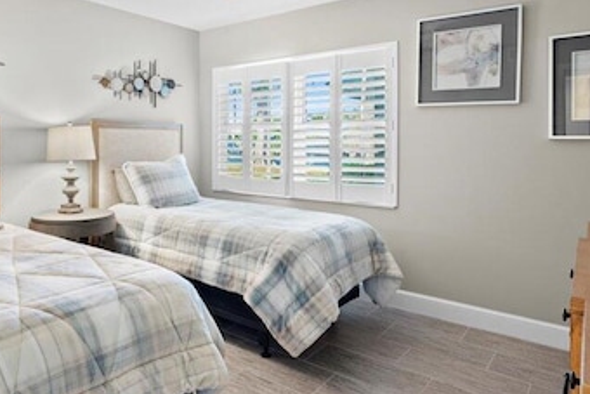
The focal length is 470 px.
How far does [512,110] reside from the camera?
134 inches

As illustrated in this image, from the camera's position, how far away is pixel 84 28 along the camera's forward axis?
362 centimetres

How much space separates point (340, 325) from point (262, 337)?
29.9 inches

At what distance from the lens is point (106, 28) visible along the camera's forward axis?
3.81 meters

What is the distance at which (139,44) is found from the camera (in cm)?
414

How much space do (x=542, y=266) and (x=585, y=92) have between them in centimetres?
113

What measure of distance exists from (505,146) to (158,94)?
118 inches

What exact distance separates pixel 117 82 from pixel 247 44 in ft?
4.45

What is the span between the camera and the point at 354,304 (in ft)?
13.1

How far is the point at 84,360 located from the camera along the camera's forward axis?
59.5 inches

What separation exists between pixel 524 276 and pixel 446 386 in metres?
1.07

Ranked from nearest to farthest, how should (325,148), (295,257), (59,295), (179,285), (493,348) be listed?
1. (59,295)
2. (179,285)
3. (295,257)
4. (493,348)
5. (325,148)

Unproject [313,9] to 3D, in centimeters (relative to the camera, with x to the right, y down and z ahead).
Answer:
(14, -169, 409)

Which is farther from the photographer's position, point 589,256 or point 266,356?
point 266,356

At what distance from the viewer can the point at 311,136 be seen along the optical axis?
165 inches

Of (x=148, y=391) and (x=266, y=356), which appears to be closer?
(x=148, y=391)

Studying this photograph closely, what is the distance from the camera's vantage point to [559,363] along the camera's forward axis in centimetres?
321

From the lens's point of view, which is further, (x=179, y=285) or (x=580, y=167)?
(x=580, y=167)

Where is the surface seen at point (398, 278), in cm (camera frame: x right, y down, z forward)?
(67, 54, 348)

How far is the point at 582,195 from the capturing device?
3258 mm

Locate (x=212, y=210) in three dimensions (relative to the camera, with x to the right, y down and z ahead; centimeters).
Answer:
(-68, 10, 367)

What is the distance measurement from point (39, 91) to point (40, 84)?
0.19ft

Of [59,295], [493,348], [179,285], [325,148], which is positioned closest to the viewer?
[59,295]
